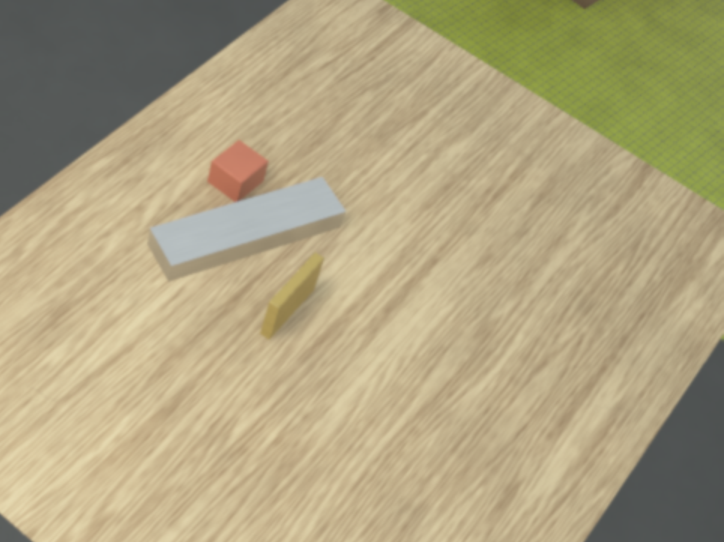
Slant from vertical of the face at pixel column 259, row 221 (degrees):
90
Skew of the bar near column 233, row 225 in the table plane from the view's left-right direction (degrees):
31
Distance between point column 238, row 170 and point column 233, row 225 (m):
0.044
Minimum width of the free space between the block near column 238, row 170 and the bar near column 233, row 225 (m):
0.010
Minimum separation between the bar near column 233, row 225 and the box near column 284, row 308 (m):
0.034
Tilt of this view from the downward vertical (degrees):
40
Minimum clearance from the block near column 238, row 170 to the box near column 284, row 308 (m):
0.077
